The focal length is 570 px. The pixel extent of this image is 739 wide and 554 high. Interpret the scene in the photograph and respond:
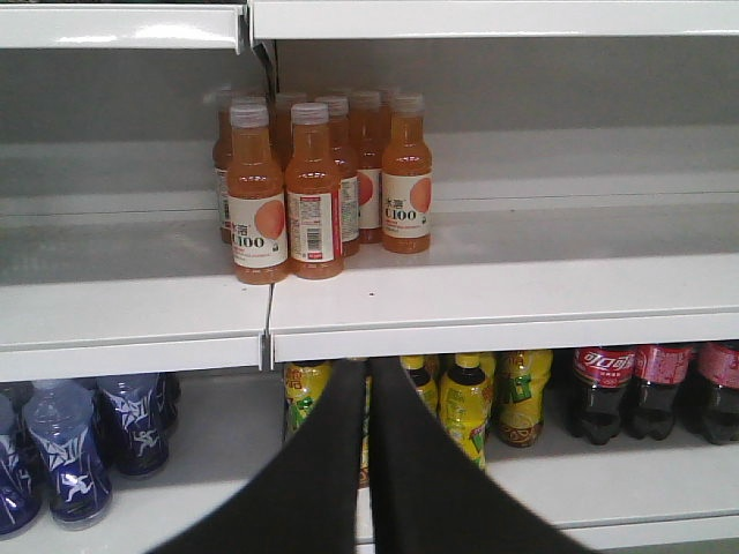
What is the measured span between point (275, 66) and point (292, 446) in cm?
78.0

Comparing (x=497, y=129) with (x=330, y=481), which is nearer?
(x=330, y=481)

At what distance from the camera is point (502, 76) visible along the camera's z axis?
82.5 cm

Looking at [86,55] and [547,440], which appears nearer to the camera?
[86,55]

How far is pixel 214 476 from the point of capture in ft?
2.595

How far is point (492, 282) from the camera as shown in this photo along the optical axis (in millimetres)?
666

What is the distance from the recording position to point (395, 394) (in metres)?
0.099

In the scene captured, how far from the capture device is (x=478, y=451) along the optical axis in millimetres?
732

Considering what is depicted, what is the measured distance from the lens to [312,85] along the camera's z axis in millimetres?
811

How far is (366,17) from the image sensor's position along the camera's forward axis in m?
0.447

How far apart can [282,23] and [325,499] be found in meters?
0.434

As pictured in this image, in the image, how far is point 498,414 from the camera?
2.722ft

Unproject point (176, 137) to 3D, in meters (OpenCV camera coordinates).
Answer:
(-0.273, -0.172, 0.816)

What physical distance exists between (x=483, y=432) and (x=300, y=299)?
0.973ft

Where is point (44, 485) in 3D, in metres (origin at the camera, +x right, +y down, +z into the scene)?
(-0.412, 0.290, 0.733)

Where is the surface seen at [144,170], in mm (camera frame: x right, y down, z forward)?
(-321, -128, 828)

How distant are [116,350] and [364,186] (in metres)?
0.350

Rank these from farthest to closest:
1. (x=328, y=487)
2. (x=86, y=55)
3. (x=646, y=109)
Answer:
(x=646, y=109) > (x=86, y=55) > (x=328, y=487)

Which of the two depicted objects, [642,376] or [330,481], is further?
[642,376]

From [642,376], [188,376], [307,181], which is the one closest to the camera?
[307,181]

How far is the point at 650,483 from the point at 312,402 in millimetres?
469

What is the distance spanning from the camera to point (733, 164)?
2.996ft

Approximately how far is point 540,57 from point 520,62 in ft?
0.100
